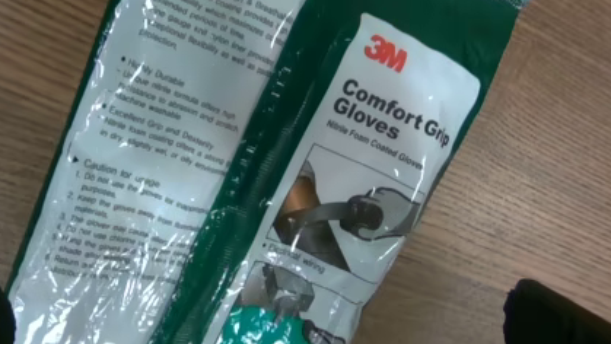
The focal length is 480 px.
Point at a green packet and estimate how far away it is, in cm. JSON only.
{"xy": [314, 9], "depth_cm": 15.2}
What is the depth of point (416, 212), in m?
0.180
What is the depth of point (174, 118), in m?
0.148
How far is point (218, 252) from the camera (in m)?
0.165
